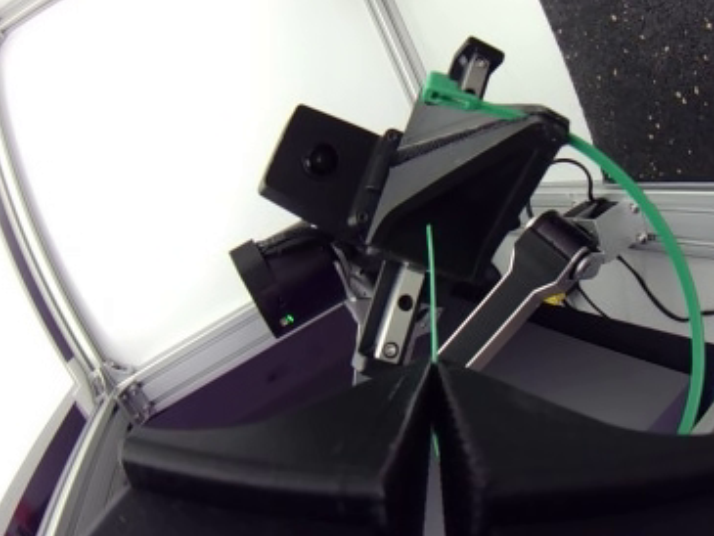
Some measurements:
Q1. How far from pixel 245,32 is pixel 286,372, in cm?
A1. ~233.1 cm

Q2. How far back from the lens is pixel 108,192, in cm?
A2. ~67.7 cm

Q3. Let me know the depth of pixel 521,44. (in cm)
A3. ~51.1 cm

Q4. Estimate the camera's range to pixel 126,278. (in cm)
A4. ~70.9 cm

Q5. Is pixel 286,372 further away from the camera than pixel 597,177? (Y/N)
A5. Y

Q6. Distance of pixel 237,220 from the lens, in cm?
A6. ~75.7 cm

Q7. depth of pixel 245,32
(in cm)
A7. ~70.0 cm

